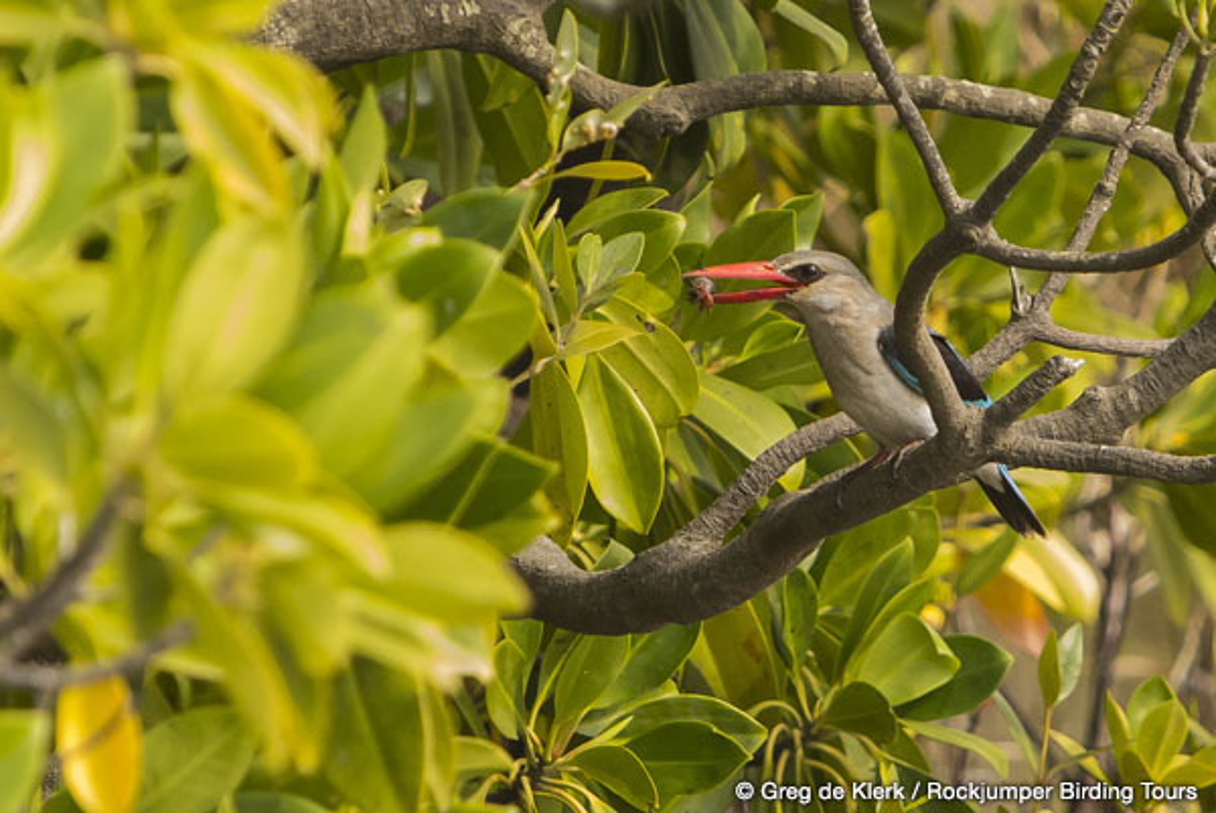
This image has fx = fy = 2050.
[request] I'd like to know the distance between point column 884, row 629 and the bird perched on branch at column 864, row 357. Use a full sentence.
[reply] A straight line from point column 884, row 629 to the bird perched on branch at column 864, row 357 would be 13.2 cm long.
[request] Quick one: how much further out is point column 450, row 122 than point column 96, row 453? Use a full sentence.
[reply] The range offset of point column 450, row 122 beyond point column 96, row 453 is 39.4 cm.
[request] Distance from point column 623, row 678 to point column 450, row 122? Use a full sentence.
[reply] Point column 450, row 122 and point column 623, row 678 sit about 25.7 cm from each other.
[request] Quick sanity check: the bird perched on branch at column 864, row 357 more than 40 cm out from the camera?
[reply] Yes
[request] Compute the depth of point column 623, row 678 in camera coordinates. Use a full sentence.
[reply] The camera sees point column 623, row 678 at a depth of 75.2 cm.
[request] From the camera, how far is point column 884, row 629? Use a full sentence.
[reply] Seen from the camera, point column 884, row 629 lies at a depth of 80.5 cm.
